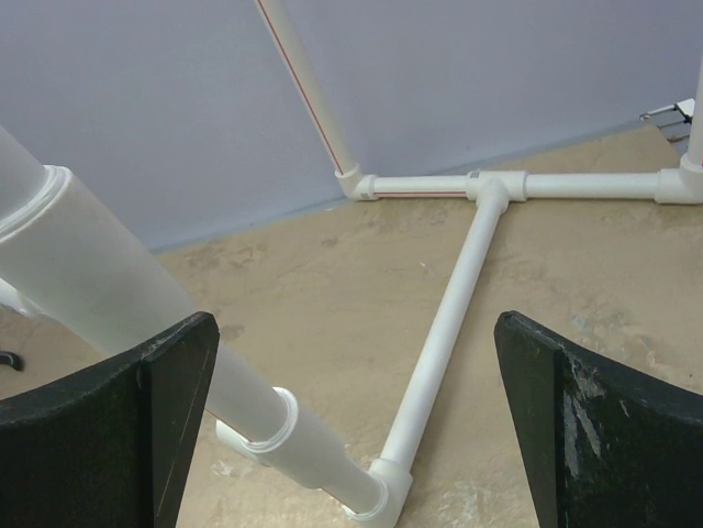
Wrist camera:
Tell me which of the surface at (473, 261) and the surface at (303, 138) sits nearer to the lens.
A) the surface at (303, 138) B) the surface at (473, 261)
B)
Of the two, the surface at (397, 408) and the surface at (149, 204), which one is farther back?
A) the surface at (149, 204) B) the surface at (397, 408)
A)
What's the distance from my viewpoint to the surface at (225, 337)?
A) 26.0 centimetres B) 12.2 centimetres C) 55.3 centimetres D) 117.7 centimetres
C)
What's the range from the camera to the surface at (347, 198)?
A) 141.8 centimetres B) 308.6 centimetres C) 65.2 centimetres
C)
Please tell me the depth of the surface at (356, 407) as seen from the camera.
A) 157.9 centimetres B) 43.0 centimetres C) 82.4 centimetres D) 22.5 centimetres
B)
